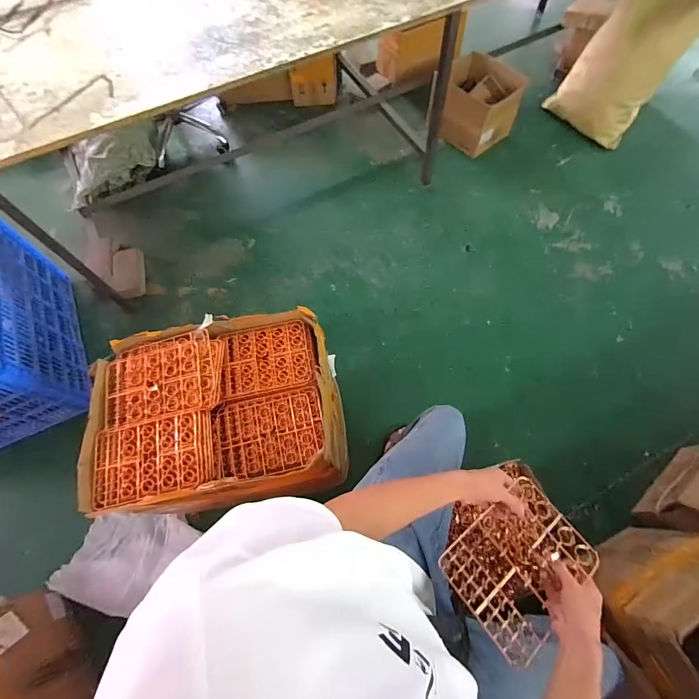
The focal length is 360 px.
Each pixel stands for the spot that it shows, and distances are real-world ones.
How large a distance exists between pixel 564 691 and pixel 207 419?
29.43 inches

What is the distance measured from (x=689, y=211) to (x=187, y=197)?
187.7 centimetres

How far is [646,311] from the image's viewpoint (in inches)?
54.60

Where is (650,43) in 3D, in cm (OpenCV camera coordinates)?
(114.2, -116.1, 136.6)

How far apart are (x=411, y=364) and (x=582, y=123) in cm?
136.6

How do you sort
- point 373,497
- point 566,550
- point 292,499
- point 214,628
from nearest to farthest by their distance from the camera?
point 214,628 < point 292,499 < point 373,497 < point 566,550

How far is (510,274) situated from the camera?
4.763 feet

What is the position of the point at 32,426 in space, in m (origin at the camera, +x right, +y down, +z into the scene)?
(-1.038, 0.252, 1.178)

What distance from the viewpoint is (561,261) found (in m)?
1.429

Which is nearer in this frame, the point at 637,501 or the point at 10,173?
the point at 637,501

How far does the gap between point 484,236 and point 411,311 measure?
1.460ft

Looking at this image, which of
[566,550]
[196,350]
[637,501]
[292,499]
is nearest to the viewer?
[292,499]

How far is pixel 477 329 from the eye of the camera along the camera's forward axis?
1325 mm

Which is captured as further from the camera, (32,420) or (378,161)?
(378,161)

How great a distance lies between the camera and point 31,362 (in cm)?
107.0

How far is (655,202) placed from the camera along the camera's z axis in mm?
1416

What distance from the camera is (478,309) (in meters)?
1.345

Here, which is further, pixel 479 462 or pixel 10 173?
pixel 10 173

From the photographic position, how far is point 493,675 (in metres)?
0.522

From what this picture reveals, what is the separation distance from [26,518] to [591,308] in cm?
239.5

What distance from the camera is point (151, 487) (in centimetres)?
74.6

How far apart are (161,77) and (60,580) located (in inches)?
52.67

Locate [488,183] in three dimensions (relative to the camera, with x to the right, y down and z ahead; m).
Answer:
(0.606, -0.726, 1.575)
